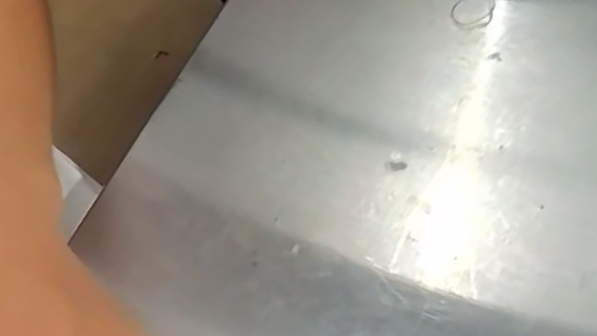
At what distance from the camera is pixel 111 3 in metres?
1.325

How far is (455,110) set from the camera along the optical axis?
0.346 m

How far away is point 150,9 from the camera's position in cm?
130.0

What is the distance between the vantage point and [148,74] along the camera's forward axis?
1.367 metres

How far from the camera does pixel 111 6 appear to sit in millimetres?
1326

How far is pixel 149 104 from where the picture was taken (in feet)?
4.542

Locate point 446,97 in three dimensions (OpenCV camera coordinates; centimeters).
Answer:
(8.3, -4.0, 35.1)

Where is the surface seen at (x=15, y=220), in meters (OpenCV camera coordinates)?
(-0.098, 0.018, 0.214)

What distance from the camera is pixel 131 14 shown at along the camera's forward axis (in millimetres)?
1324

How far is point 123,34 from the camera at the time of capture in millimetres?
1346

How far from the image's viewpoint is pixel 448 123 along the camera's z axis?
0.343 m

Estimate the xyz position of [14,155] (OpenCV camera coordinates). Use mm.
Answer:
(-109, -5, 235)
